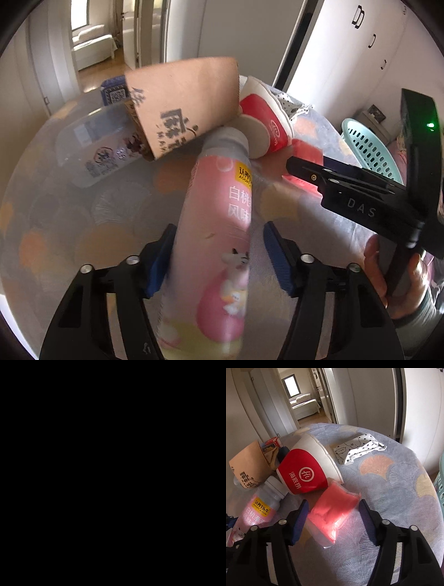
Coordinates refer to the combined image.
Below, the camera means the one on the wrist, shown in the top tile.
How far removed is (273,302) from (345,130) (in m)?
0.383

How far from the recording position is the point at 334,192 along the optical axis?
9.3cm

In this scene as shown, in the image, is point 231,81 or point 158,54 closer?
point 231,81

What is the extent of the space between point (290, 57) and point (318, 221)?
0.501m

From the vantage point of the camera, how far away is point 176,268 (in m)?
0.074

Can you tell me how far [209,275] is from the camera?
0.222ft

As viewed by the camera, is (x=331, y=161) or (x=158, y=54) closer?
(x=331, y=161)

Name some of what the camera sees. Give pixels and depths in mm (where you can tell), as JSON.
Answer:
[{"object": "pink drink bottle", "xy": [213, 244], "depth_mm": 77}, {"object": "blue carton", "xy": [113, 91], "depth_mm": 123}, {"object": "clear plastic box", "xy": [94, 146]}]

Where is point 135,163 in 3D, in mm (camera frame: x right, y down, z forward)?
(-83, -19, 149)

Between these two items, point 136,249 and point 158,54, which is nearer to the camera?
point 136,249

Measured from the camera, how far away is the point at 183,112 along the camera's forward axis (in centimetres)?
10.2

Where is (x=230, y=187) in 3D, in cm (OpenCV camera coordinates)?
(0.5, 0.2, 9.5)

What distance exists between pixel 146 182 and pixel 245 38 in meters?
0.664

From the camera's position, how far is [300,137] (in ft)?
0.705

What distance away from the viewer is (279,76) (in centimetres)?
46.3

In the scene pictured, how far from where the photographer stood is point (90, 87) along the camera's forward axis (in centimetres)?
149.8

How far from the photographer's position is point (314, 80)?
0.528m

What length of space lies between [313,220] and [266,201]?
5.6 cm
